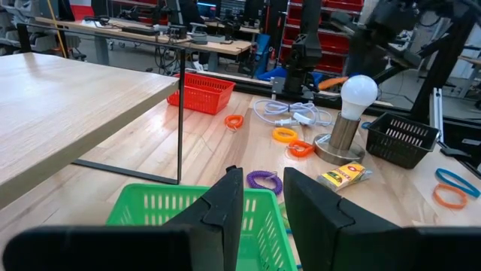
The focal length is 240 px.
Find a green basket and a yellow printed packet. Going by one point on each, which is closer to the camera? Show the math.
Green basket: pixel (149, 203), depth ≈ 25.2 cm
Yellow printed packet: pixel (351, 173), depth ≈ 39.0 cm
Compare the depths: 25.2 < 39.0
Closer: green basket
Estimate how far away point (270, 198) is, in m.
0.258
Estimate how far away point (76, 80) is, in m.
0.234
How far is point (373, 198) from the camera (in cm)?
37.0
